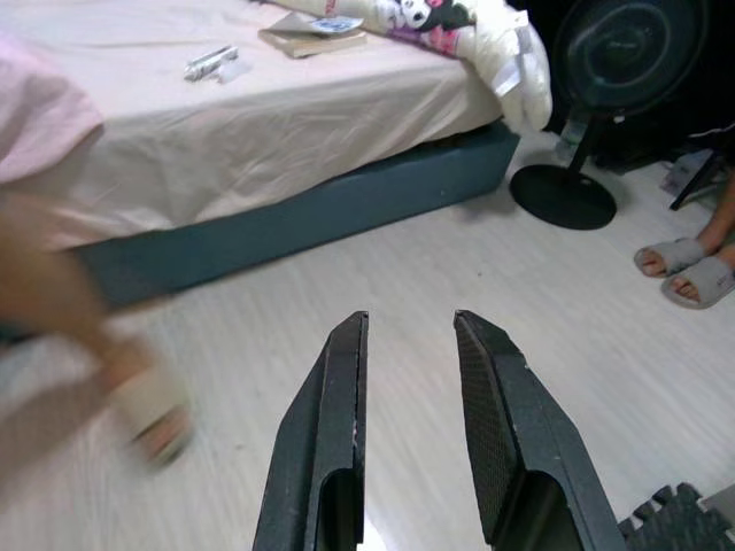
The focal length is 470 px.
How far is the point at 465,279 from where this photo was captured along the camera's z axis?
3.966 ft

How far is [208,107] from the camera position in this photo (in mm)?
850

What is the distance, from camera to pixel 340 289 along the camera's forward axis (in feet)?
3.780

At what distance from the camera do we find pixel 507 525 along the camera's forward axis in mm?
76

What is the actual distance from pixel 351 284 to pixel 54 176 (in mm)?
654

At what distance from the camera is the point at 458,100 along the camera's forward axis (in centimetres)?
112.0

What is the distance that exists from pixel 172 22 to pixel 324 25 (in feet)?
1.136

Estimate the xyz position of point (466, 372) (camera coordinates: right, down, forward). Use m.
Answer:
(0.022, 0.023, 0.106)

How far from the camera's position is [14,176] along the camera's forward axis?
713mm

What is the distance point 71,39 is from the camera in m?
0.947

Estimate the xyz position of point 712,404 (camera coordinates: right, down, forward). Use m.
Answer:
(0.720, 0.281, 0.980)

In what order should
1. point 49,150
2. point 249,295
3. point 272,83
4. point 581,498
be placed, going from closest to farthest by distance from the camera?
1. point 581,498
2. point 49,150
3. point 272,83
4. point 249,295

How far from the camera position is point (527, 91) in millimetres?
1054

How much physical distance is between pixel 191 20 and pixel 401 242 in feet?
2.448

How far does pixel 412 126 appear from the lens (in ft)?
3.607

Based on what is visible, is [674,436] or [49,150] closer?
[49,150]

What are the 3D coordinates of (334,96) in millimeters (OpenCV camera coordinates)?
(-71, -356, 955)

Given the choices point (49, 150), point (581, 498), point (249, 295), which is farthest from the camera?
point (249, 295)

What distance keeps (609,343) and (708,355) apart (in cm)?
23.0

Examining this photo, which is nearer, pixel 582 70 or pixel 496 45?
pixel 496 45

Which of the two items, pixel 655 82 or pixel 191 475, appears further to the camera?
pixel 655 82

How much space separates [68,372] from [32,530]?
11.49 inches

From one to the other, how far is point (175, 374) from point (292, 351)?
0.240 m
